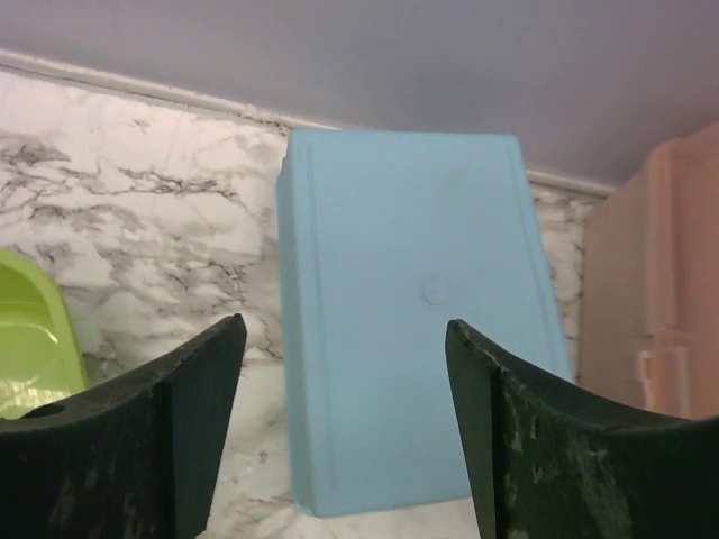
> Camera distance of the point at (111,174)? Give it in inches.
Roughly 14.8 inches.
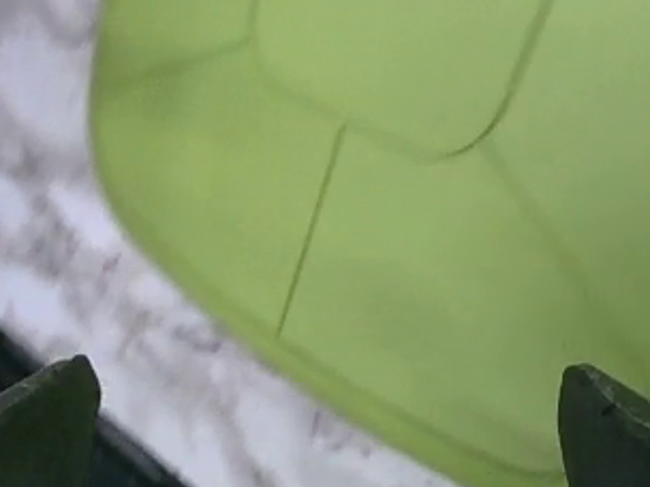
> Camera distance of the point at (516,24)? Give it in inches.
Roughly 7.2 inches.
